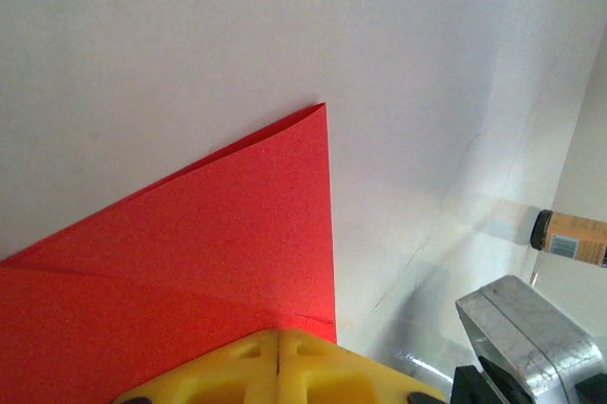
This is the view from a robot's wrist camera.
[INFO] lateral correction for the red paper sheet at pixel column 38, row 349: left
